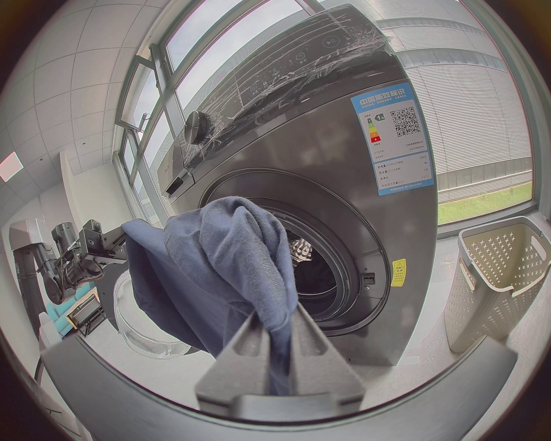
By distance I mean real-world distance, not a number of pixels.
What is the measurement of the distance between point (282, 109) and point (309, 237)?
0.578 ft

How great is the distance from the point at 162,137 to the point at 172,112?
0.536 m

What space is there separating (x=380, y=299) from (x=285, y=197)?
0.771 ft

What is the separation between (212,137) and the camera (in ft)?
0.671

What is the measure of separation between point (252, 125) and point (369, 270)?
0.870 feet

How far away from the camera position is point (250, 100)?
0.503ft

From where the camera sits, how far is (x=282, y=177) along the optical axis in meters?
0.196

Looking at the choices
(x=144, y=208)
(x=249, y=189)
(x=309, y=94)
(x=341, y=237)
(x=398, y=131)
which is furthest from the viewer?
(x=144, y=208)

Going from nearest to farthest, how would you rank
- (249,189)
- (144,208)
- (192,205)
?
(249,189) < (192,205) < (144,208)

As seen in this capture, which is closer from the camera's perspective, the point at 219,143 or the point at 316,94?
the point at 316,94

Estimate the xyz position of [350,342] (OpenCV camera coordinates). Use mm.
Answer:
(194, 317, 294)

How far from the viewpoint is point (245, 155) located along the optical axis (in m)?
0.203

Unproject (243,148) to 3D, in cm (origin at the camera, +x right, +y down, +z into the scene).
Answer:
(-4.6, -10.2, 19.8)

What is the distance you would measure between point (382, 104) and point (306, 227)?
0.179 m

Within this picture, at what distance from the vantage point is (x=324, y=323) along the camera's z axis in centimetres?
31.0

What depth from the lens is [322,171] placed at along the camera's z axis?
16.6 cm

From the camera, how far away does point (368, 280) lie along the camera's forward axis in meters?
0.205

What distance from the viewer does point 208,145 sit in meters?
0.217

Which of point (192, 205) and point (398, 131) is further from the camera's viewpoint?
point (192, 205)

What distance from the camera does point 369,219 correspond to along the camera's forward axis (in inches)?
6.43

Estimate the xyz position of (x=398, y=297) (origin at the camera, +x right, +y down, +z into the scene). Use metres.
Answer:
(0.199, 0.126, 0.182)

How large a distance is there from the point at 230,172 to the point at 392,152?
8.75 inches
